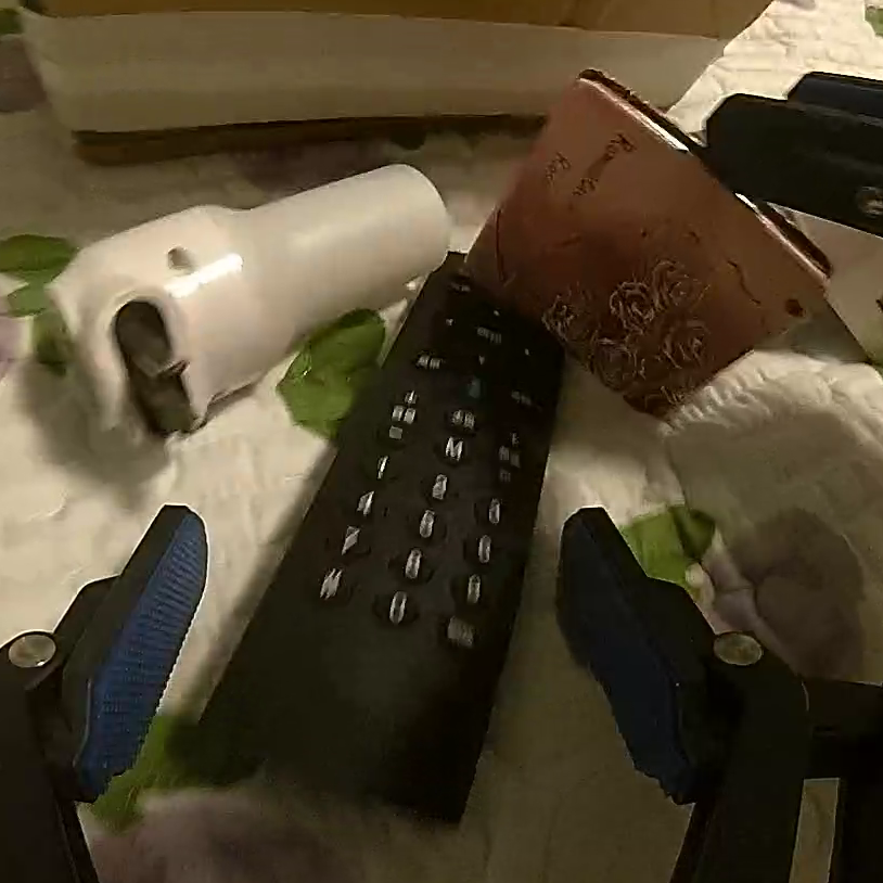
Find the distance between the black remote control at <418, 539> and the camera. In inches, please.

4.5 inches

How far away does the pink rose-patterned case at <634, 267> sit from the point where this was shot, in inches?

5.1 inches

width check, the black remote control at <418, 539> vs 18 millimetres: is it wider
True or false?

true

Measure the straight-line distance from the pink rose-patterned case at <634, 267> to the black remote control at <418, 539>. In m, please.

0.069 metres

